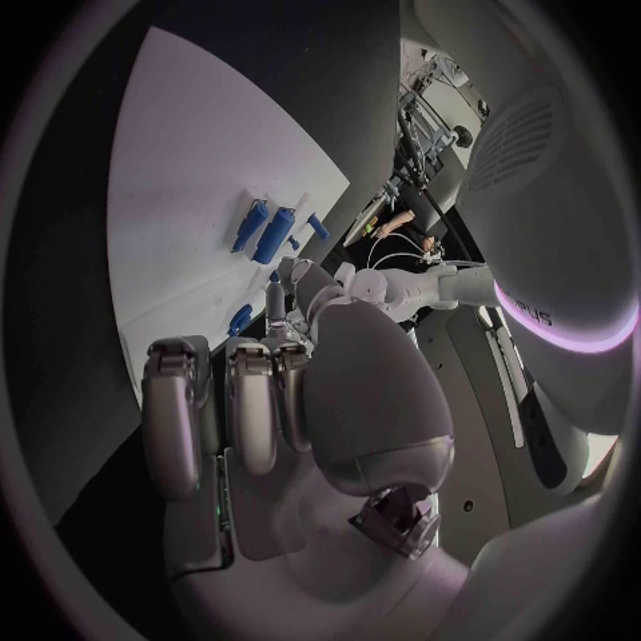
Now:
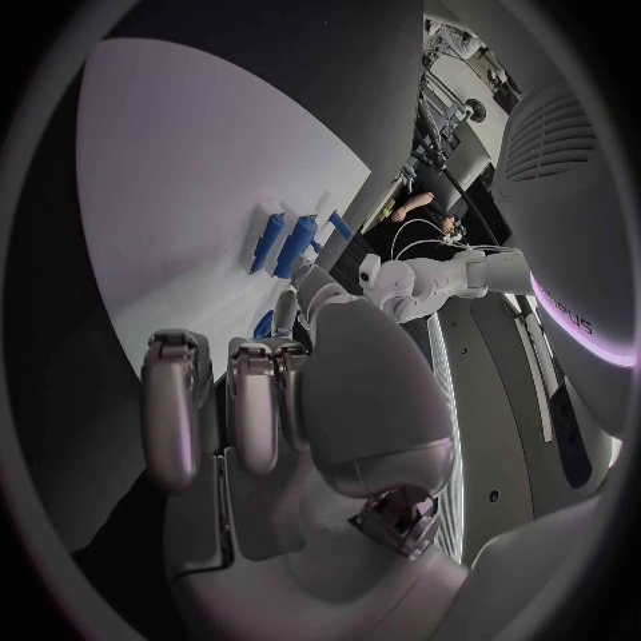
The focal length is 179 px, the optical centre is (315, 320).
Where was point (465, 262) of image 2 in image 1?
[437, 275]
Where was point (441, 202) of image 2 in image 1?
[421, 221]
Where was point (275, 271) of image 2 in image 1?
[255, 255]
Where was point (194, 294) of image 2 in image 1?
[181, 260]
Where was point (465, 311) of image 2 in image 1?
[441, 328]
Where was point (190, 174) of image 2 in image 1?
[195, 150]
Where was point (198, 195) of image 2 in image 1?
[198, 170]
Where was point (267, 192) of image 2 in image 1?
[253, 181]
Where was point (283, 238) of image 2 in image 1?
[265, 225]
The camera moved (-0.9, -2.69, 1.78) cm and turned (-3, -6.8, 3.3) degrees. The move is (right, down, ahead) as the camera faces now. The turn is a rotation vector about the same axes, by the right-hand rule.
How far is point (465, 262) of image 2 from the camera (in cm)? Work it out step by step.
Match in image 1: (437, 275)
Lens distortion: too large to triangulate
Depth by eye: about 42.8 cm
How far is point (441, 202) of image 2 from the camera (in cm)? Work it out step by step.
Match in image 1: (421, 221)
Lens distortion: too large to triangulate
Depth by eye: about 108.1 cm
